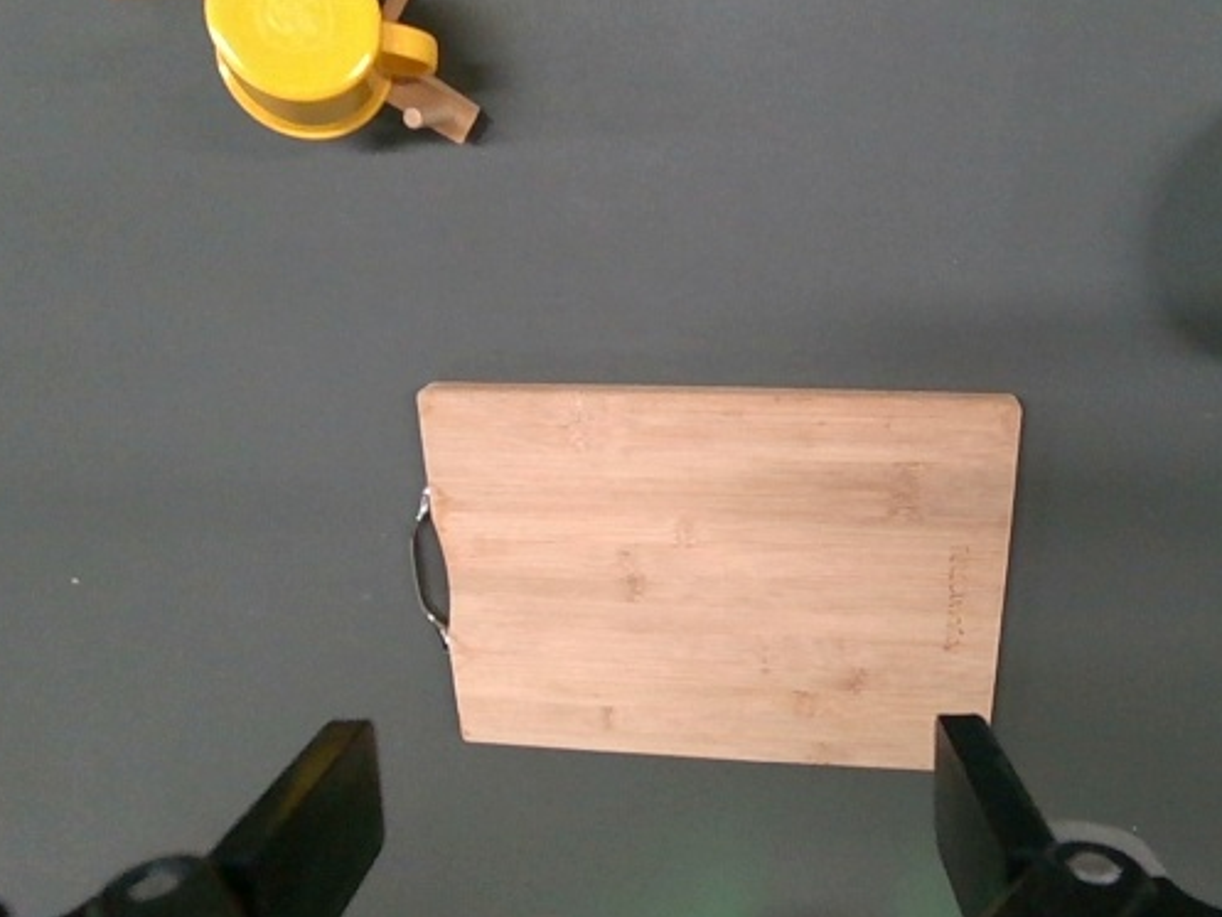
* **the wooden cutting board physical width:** 32 cm
